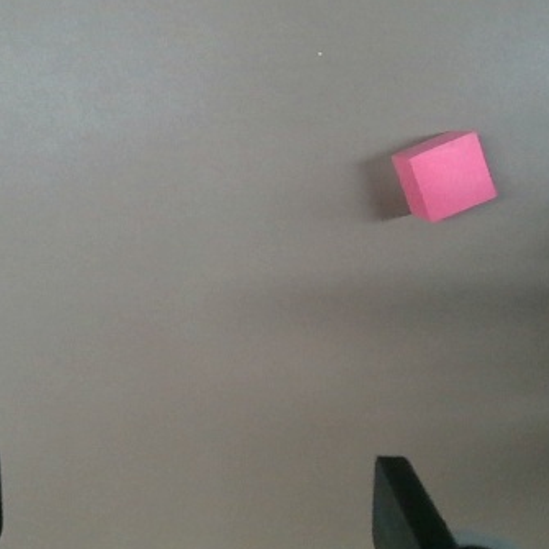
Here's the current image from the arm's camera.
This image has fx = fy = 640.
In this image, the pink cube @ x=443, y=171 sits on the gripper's right.
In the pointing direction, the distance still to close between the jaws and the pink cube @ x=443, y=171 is 38cm.
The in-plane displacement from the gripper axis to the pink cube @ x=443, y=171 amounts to 19cm to the right and 10cm up.
